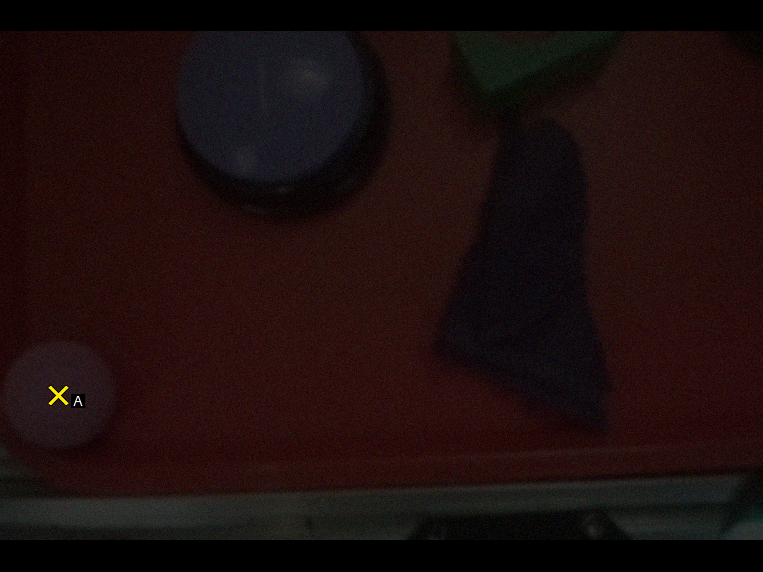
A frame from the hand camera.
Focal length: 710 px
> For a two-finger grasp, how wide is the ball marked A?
0.040 m.
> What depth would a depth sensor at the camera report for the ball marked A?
0.254 m.
